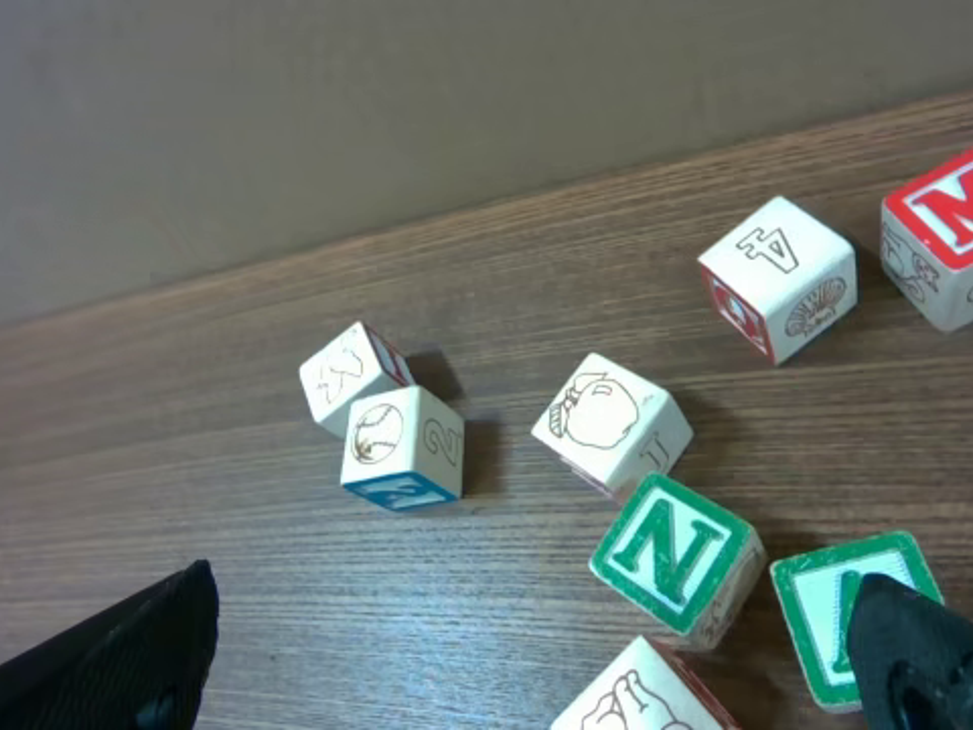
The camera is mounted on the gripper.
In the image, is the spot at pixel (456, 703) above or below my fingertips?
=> In the image, the spot at pixel (456, 703) is below the fingertips.
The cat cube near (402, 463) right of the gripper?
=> no
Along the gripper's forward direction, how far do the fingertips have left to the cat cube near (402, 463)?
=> Moving straight along its axis, the tool tip reaches the level of the cat cube near (402, 463) after 99 millimeters.
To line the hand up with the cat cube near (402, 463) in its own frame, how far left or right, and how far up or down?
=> To center the cat cube near (402, 463) on the tool axis, the gripper moves 40 millimeters left and 41 millimeters down.
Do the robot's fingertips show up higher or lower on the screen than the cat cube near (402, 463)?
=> In the image, the robot's fingertips appear lower than the cat cube near (402, 463).
